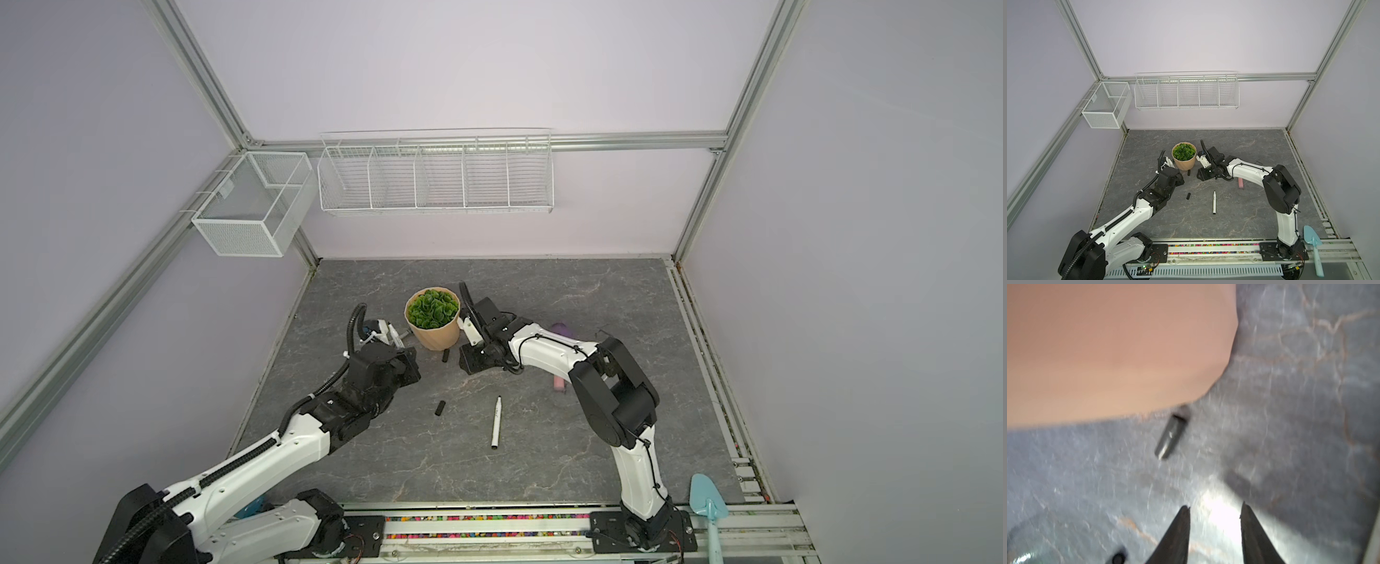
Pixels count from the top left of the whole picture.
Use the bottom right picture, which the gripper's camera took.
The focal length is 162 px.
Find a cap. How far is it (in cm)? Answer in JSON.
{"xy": [1171, 435], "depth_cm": 13.3}
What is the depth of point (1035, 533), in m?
0.224
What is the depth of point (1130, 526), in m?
0.156
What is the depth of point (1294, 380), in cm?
10.2
